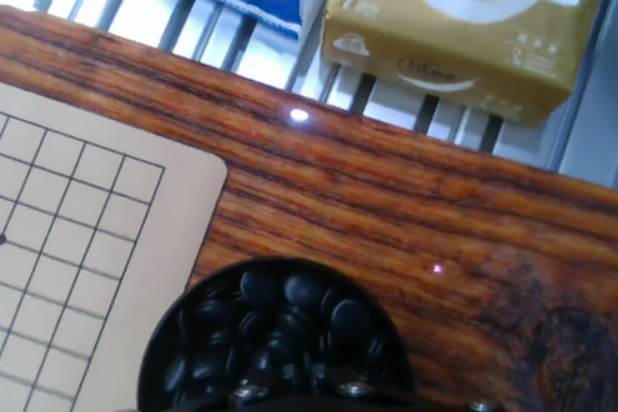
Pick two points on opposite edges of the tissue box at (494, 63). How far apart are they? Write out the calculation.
Physical span ≈ 12.5 cm
Edge pixels: (340, 63), (579, 63)
Span in the image = 579 - 340 = 239 px
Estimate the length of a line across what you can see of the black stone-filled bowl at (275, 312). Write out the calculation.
Physical span ≈ 11.3 cm
Edge pixels: (149, 340), (389, 319)
Span in the image = sqrt((389 - 149)^2 + (340 - 319)^2) = 241 px
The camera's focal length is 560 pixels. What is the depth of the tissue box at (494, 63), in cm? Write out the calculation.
Distance from the camera = focal length * physical span / span in the image = 560 * 12.5 / 239 = 29.3 cm
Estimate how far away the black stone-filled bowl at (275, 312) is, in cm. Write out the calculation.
Distance from the camera = focal length * physical span / span in the image = 560 * 11.3 / 241 = 26.3 cm
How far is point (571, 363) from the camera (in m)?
0.31
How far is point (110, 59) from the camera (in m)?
0.33
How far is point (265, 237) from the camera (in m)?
0.32
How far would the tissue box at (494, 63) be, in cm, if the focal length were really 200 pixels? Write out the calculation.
Distance from the camera = focal length * physical span / span in the image = 200 * 12.5 / 239 = 10.5 cm
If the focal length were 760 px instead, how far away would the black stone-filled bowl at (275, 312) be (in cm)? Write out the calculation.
Distance from the camera = focal length * physical span / span in the image = 760 * 11.3 / 241 = 35.6 cm
